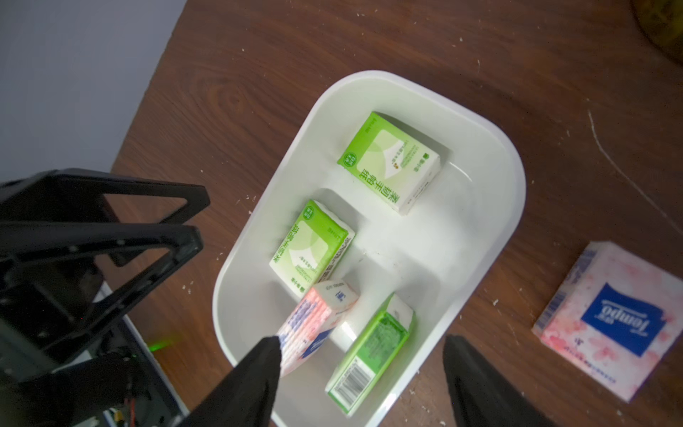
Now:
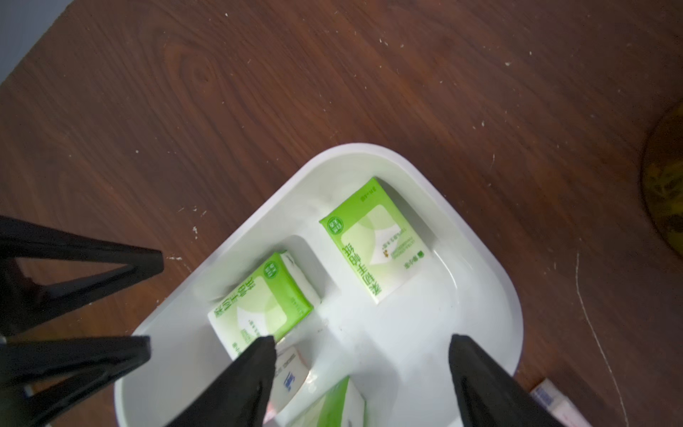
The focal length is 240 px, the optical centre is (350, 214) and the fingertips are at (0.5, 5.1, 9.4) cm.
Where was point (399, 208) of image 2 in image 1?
[402, 130]
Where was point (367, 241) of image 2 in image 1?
[378, 161]
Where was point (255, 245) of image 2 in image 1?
[290, 196]
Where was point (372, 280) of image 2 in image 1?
[389, 191]
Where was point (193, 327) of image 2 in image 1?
[262, 280]
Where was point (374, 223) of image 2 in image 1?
[380, 146]
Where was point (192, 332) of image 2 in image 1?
[262, 284]
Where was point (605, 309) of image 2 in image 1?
[637, 155]
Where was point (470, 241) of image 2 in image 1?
[464, 116]
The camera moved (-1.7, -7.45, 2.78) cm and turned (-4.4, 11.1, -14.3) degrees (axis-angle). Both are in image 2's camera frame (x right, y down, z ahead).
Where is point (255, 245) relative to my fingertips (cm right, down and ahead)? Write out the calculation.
Match in image 1: (290, 196)
Lens distortion: small
Corrected for the turn = (290, 196) rotated by (4.4, -11.1, 14.3) degrees = (246, 154)
Parallax in y = 154 - 245 = -91 px
Pixels from centre = 154 - 214 = -60 px
Depth = (focal length × move down - pixels from centre × move ahead) / parallax = (240 × (-7.45) - (-60) × 2.78) / (-91) = (-1788 - (-166.8)) / (-91) = -1621.2 / (-91) = 17.8 cm
Right of the camera = (x - centre x) × depth / focal length = (255 - 350) × 17.8 / 240 = -7.0 cm
Down from the camera = (y - centre y) × depth / focal length = (245 - 214) × 17.8 / 240 = 2.3 cm
Offset = (right, down, depth) - fingertips = (-7.0, 2.3, 17.8) - (0.5, 5.1, 9.4) = (-7.5, -2.8, 8.4) cm
If I closed now, would that point be between the fingertips? no
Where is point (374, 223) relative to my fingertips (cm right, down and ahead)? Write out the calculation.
Match in image 1: (380, 146)
Lens distortion: small
Corrected for the turn = (380, 146) rotated by (4.4, -11.1, 14.3) degrees = (352, 131)
Parallax in y = 131 - 223 = -92 px
Pixels from centre = 131 - 214 = -83 px
Depth = (focal length × move down - pixels from centre × move ahead) / parallax = (240 × (-7.45) - (-83) × 2.78) / (-92) = (-1788 - (-230.74)) / (-92) = -1557.26 / (-92) = 16.9 cm
Right of the camera = (x - centre x) × depth / focal length = (374 - 350) × 16.9 / 240 = 1.7 cm
Down from the camera = (y - centre y) × depth / focal length = (223 - 214) × 16.9 / 240 = 0.6 cm
Offset = (right, down, depth) - fingertips = (1.7, 0.6, 16.9) - (0.5, 5.1, 9.4) = (1.2, -4.5, 7.5) cm
If I closed now, would that point be between the fingertips? no
